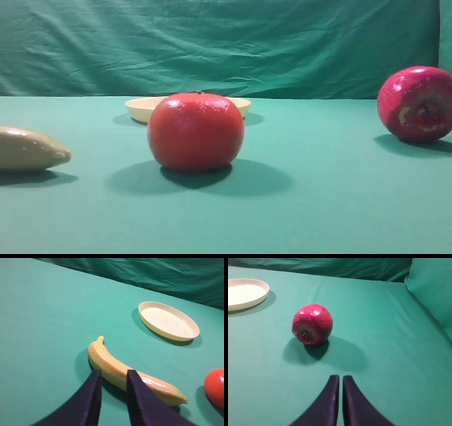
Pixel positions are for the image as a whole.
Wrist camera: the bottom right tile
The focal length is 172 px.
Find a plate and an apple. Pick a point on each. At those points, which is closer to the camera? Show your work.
Plate: pixel (245, 294), depth ≈ 50.1 cm
Apple: pixel (312, 324), depth ≈ 29.9 cm
Depths: 29.9 < 50.1
Closer: apple
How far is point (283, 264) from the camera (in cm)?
70.6
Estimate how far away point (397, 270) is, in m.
0.68
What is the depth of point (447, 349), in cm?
36.5
